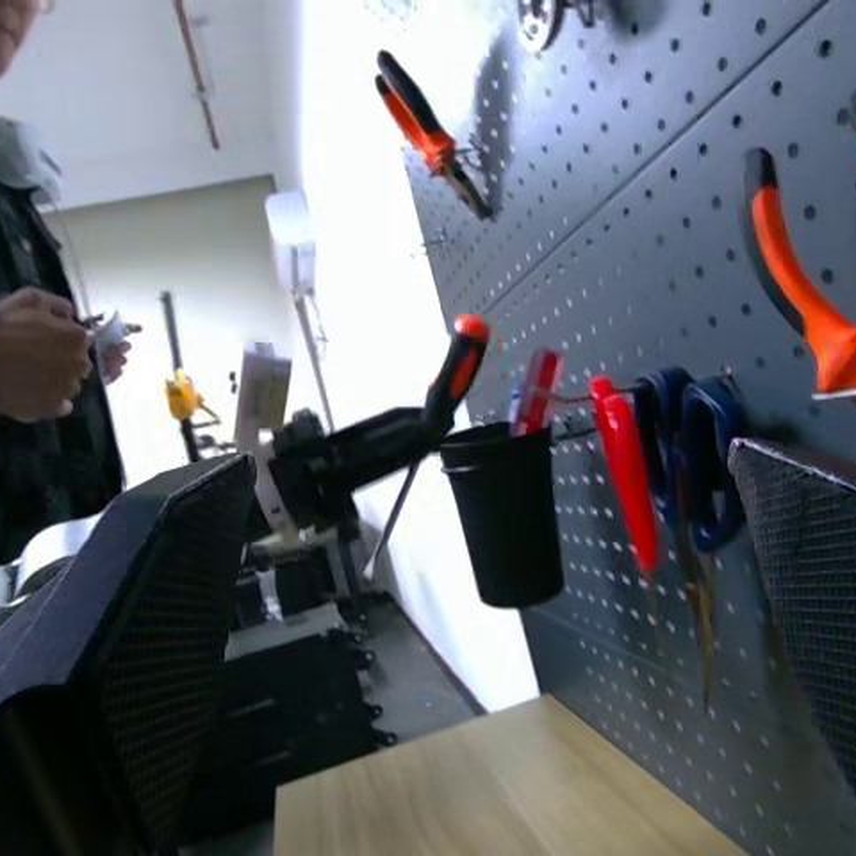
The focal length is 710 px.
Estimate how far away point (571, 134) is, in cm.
40.5
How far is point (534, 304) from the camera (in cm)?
52.0
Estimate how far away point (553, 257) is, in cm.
46.8
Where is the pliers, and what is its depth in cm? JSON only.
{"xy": [402, 97], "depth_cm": 56.5}
